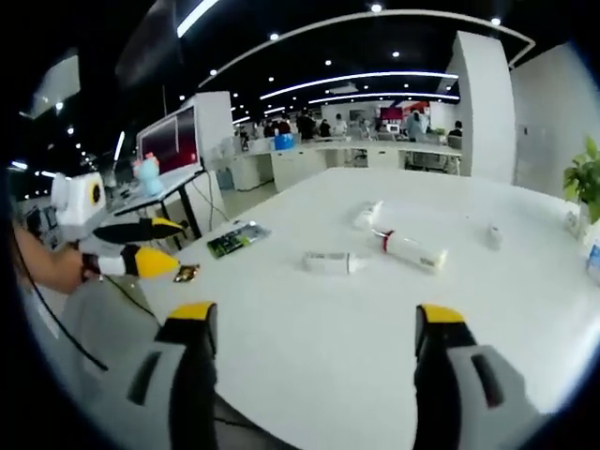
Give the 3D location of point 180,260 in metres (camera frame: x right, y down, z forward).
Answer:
(-0.342, 0.105, 0.415)

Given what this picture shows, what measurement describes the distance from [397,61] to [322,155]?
3.055 m

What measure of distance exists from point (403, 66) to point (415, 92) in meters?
1.527

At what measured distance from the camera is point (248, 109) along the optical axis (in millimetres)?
5211

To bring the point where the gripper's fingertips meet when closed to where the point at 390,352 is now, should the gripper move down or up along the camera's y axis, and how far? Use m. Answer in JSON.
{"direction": "down", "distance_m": 0.105}

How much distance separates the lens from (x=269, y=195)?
3323 millimetres

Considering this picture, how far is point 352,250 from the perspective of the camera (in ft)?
1.280

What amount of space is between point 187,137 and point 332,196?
0.565m

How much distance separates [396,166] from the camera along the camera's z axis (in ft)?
7.203

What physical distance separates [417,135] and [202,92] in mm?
4981

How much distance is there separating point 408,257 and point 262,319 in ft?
0.884

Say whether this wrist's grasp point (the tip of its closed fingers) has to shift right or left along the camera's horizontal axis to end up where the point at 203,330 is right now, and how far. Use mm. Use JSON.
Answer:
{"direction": "left", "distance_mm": 62}

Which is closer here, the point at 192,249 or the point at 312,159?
the point at 192,249

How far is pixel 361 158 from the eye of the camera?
4391mm

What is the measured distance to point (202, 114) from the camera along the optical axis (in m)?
3.579

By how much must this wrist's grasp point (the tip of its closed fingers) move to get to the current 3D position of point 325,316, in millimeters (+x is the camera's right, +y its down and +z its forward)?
(6, 82, 126)

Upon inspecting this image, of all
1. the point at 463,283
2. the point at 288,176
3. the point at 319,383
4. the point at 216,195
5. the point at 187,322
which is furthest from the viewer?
the point at 288,176

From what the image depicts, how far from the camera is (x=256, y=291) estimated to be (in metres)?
0.312

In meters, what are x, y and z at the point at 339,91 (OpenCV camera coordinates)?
(0.796, -3.824, 4.944)

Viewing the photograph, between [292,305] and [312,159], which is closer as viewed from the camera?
[292,305]

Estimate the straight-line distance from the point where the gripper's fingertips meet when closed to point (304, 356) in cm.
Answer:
13.3

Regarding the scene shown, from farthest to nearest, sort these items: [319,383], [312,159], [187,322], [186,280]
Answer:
[312,159] → [186,280] → [319,383] → [187,322]

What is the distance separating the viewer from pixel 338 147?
2598 mm

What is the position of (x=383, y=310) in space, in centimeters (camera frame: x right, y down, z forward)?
(10.1, 13.0, 24.6)

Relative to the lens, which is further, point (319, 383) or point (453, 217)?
point (453, 217)

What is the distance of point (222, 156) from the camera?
3.883m

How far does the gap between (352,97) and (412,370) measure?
20.509ft
